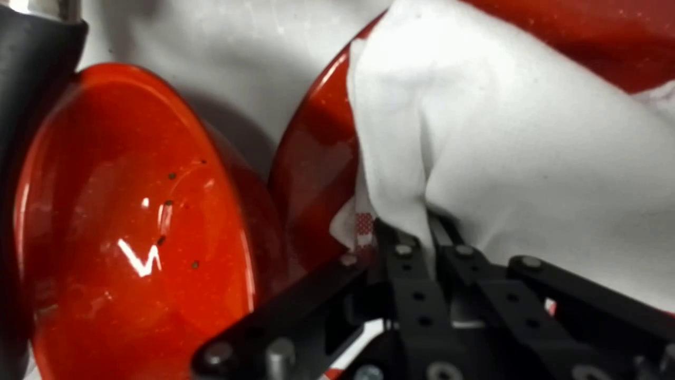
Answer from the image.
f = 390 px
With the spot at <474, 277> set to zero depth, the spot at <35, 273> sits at 5.5 centimeters.
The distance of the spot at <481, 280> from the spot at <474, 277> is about 0.7 centimeters.
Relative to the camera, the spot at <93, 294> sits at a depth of 19.1 centimeters.
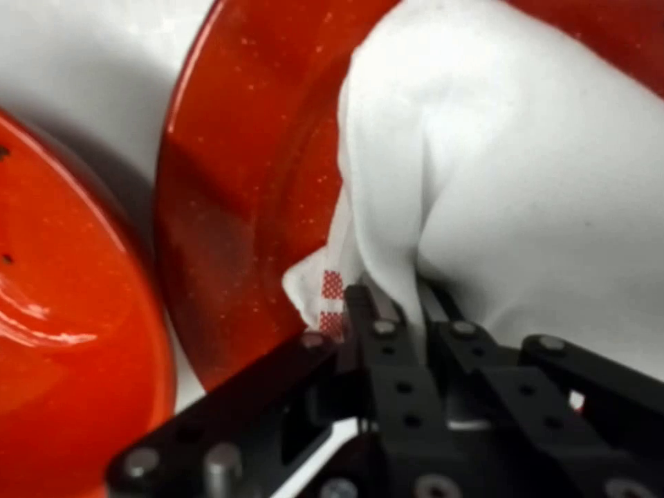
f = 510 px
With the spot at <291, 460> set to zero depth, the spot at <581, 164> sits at 3.4 centimeters.
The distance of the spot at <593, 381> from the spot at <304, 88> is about 11.0 centimeters.
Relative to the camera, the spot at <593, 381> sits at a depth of 11.4 centimeters.
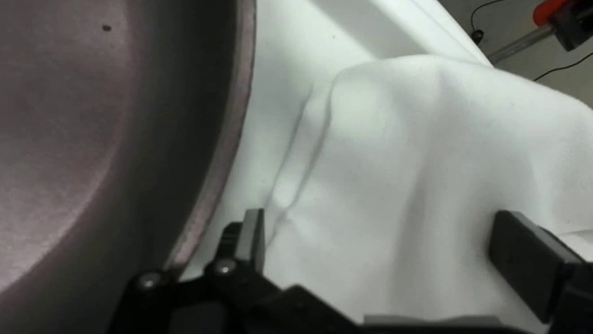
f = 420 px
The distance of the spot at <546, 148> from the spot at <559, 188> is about 1.7 centimeters.
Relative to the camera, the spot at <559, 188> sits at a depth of 16.8 centimeters.
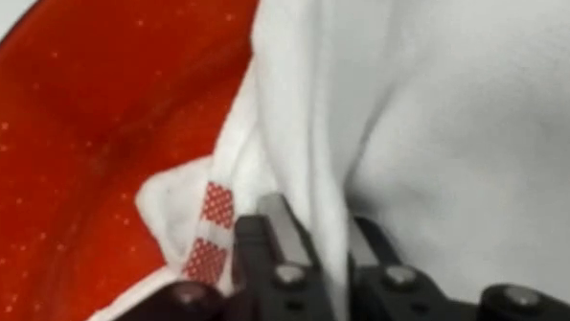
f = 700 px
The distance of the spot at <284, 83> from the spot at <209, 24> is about 3.3 centimeters.
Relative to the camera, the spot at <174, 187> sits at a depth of 17.7 centimeters.
